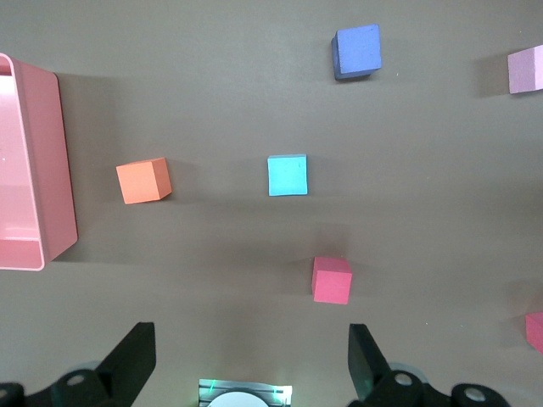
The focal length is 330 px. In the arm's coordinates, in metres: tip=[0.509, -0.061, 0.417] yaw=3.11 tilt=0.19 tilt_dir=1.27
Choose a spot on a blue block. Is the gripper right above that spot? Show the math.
Blue block: pixel (287, 170)
Going straight down, the gripper lands at: (279, 183)
Offset right in the image ≈ 0.012 m
Offset up in the image ≈ 0.020 m
Image right, in the arm's axes = (cos(yaw), sin(yaw)) = (cos(3.11), sin(3.11)) = (-1.000, 0.032)
Image up, in the arm's axes = (-sin(yaw), cos(yaw)) = (-0.032, -1.000)
Move = offset right × image right + offset up × image up = 0.012 × (-1.000, 0.032) + 0.020 × (-0.032, -1.000) = (-0.013, -0.020) m
Target = tip + move = (0.509, -0.061) + (-0.013, -0.020) = (0.496, -0.081) m
Length of the move = √((-0.013)² + (-0.020)²) = 0.024 m
Lined up (within 0.02 m)? 0.024 ≥ 0.02, so no
